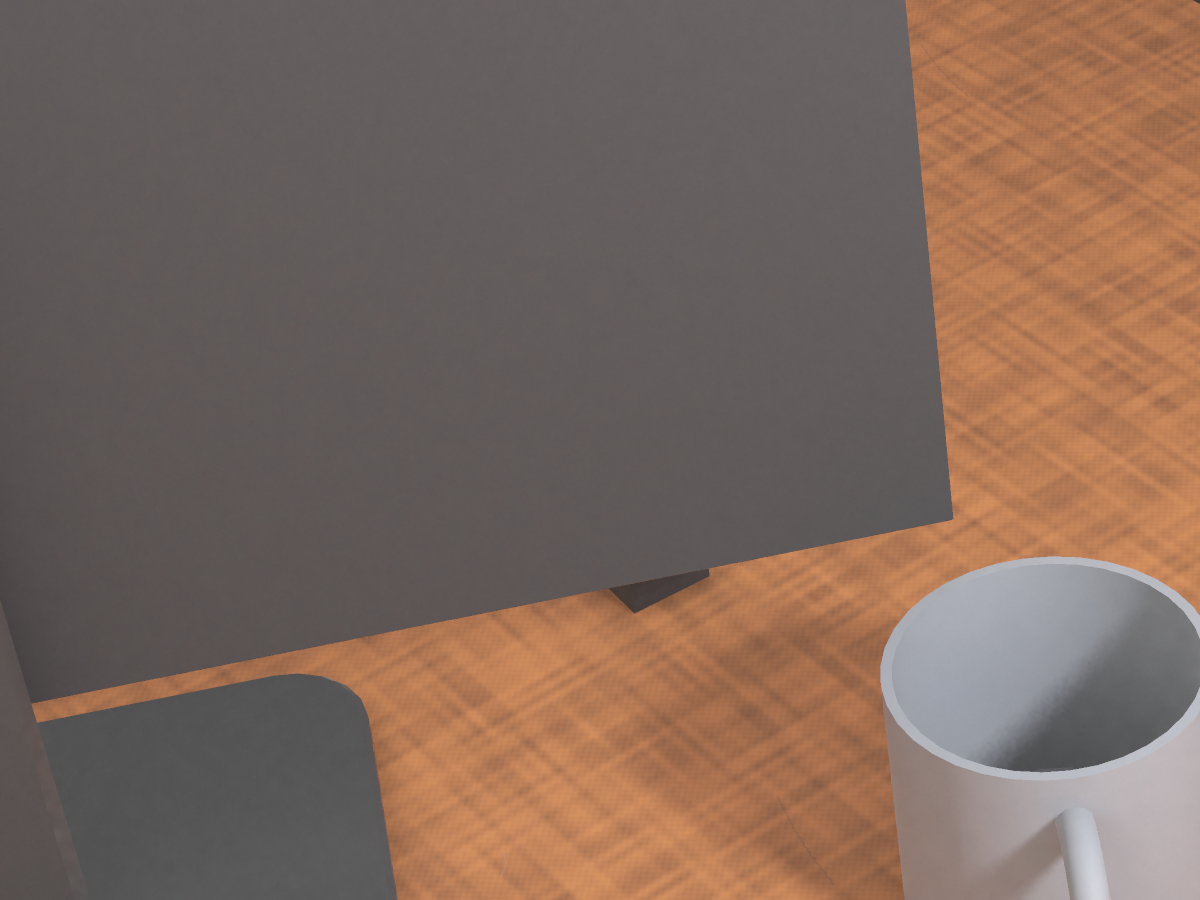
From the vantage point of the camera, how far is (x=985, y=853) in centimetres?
95.5

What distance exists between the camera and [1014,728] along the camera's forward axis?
40.62 inches

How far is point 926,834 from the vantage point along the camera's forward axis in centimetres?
96.9

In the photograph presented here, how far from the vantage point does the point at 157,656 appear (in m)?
0.983

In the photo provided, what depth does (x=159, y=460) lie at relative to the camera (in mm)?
946

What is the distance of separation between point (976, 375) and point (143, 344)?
0.355 m

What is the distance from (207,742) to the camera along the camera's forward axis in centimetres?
108.7

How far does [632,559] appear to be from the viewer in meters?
0.988

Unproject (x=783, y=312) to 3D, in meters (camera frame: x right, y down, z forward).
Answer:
(0.046, -0.035, 0.947)

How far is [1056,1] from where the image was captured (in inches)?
53.54

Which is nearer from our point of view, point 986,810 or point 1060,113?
point 986,810

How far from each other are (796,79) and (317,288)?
0.420 ft

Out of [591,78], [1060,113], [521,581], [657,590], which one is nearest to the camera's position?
[591,78]

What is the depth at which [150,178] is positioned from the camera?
89.5cm

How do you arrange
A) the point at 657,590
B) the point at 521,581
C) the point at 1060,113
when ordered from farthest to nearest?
the point at 1060,113, the point at 657,590, the point at 521,581

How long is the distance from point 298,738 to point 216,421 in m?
0.169

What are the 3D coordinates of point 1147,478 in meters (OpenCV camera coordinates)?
(0.167, 0.009, 1.142)

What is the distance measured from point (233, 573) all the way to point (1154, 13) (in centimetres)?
51.2

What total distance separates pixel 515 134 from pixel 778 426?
0.383ft

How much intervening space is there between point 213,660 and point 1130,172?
1.397 feet

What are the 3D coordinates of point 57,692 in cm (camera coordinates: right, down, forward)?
(-14.3, 6.4, 98.6)

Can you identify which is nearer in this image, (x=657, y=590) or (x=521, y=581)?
(x=521, y=581)
